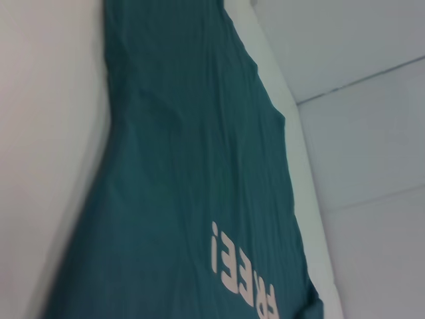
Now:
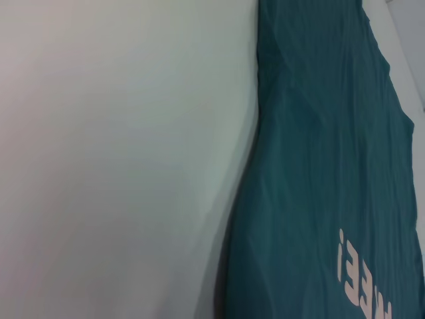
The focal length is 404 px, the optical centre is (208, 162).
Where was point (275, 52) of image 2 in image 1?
[123, 55]
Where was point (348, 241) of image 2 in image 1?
[222, 233]
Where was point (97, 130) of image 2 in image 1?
out of view
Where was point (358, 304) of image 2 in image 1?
[237, 291]
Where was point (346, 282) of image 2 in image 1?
[223, 271]
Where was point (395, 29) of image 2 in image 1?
[262, 32]
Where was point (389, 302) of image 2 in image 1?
[271, 285]
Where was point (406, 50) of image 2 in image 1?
[274, 51]
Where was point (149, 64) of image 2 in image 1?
out of view
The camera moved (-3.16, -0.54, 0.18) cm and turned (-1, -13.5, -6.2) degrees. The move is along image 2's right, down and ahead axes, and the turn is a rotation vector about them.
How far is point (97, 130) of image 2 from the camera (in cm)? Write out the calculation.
In image 1: out of view, so can't triangulate
Estimated depth ≈ 15.7 cm
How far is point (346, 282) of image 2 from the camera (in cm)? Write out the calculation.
In image 1: (223, 271)
Lens distortion: small
Corrected for the turn = (223, 271) rotated by (1, 13.5, 6.2) degrees = (308, 273)
Disparity in x = 308 - 346 = -38 px
Pixels from centre = 308 - 208 = 100 px
Depth = (focal length · move right - pixels from centre · move ahead) / disparity = (404 · (-3.16) - 100 · 0.18) / (-38) = (-1276.64 - 18) / (-38) = -1294.64 / (-38) = 34.1 cm
